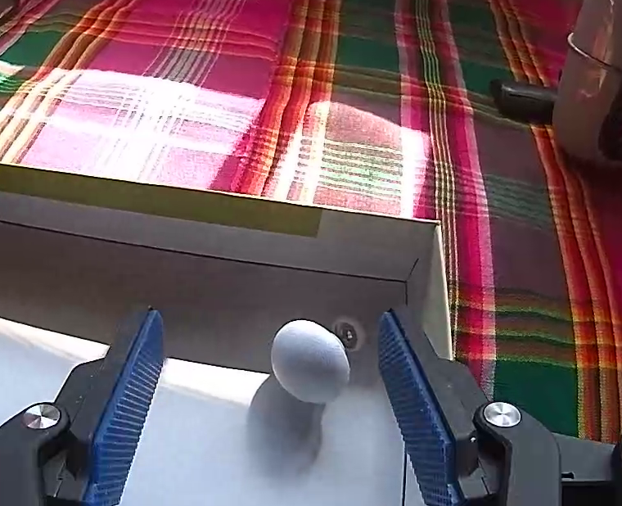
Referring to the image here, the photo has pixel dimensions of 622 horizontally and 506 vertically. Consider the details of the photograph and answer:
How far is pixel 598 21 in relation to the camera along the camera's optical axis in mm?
182

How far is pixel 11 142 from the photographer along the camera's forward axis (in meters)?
0.20

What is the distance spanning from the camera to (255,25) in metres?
0.28

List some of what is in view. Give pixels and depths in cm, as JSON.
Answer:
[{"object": "pale grey egg-shaped ball", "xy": [311, 363], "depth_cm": 14.0}, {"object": "plaid cloth", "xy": [188, 77], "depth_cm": 23.9}, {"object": "box wall", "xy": [139, 216], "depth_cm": 16.3}]

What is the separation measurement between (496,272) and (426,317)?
0.06 m

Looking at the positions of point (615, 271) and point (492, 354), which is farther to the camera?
point (615, 271)

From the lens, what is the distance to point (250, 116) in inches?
8.95

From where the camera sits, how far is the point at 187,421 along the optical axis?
0.14m

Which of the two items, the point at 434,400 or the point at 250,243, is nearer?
the point at 434,400

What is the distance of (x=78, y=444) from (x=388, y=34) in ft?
0.94

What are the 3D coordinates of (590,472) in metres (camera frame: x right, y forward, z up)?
(0.048, 0.071, -0.039)

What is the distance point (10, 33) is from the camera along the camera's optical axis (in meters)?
0.25

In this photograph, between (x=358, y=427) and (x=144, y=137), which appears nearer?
(x=358, y=427)

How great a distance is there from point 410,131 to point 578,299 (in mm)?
111

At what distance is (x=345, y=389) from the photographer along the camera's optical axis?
157 mm

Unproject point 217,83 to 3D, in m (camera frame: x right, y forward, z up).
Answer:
(-0.047, 0.239, 0.084)

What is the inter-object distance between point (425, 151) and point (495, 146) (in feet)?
0.14

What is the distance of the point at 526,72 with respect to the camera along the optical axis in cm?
28.4
